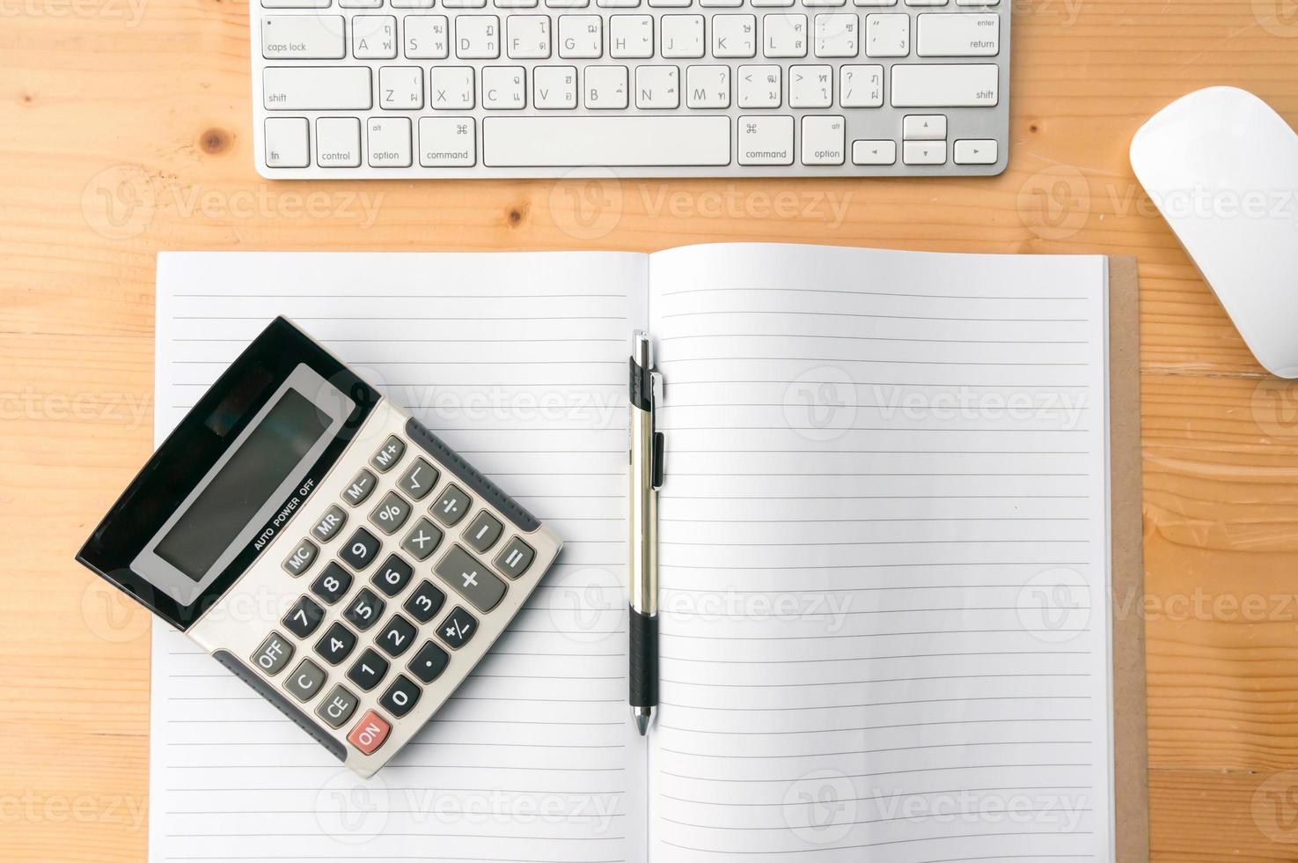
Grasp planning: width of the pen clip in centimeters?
0.3
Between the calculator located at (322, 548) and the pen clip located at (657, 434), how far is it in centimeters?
12.7
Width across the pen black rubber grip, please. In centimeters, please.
1.0
